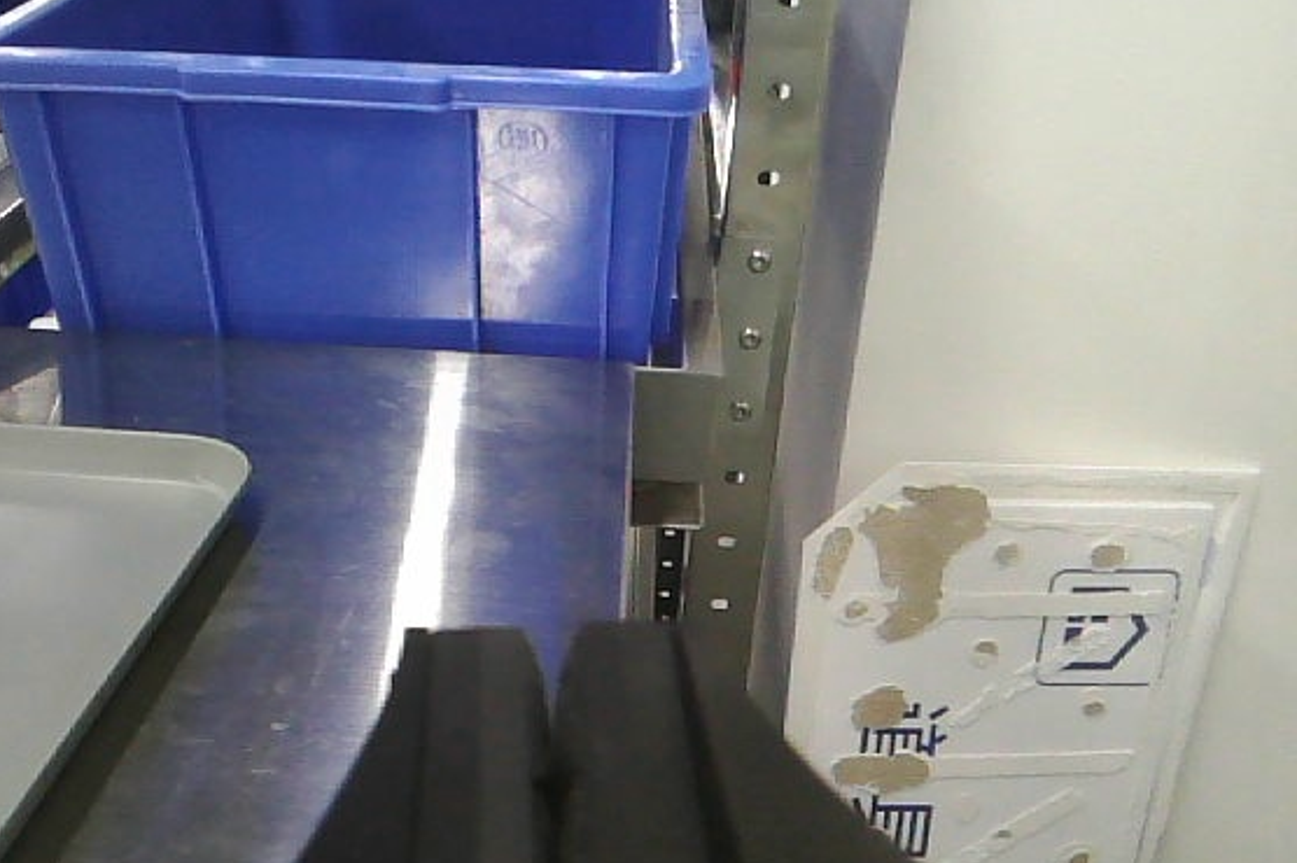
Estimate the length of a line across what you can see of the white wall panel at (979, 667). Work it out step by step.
Real size ≈ 31.3 cm
Opposite edges: (796, 616), (1191, 727)
Apparent size = √((1191 - 796)² + (727 - 616)²) = 410 px
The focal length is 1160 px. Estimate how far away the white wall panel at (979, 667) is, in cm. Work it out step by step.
Distance = focal length × real size / apparent size = 1160 × 31.3 / 410 = 88.6 cm
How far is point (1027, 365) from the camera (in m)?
0.758
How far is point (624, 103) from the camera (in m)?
0.494
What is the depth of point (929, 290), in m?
0.739
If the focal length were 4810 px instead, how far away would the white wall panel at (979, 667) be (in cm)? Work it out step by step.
Distance = focal length × real size / apparent size = 4810 × 31.3 / 410 = 367.2 cm
